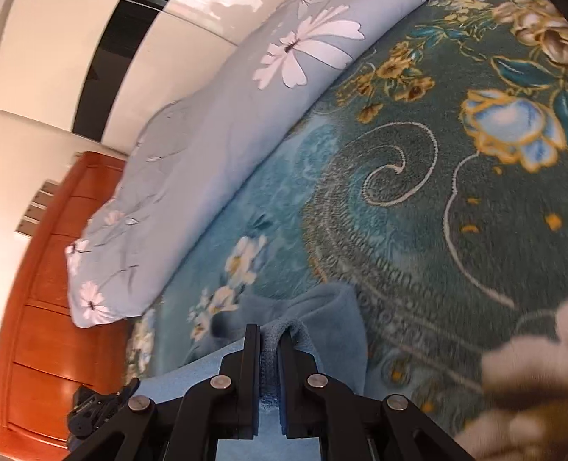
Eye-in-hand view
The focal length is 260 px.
Which is farther away in this picture, the orange wooden headboard seen at [48, 311] or point [203, 329]? Don't guess: give 'n/a' if it isn't shown. the orange wooden headboard seen at [48, 311]
I want to know how far point [433, 230] is from the camera. Report lengths in millimetres. 141 millimeters
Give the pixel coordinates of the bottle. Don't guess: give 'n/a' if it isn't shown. n/a
